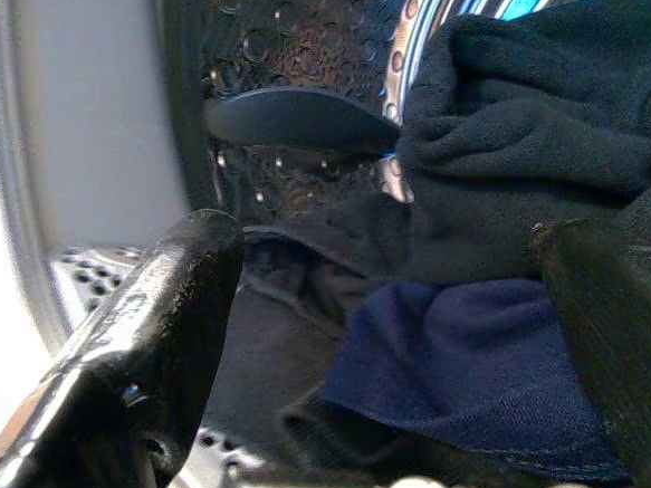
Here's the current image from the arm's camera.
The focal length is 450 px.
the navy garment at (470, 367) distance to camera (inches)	4.6
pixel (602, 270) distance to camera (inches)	3.0
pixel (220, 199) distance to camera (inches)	11.6
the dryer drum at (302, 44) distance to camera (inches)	16.4
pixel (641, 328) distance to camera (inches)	2.6
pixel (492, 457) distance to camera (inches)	3.8
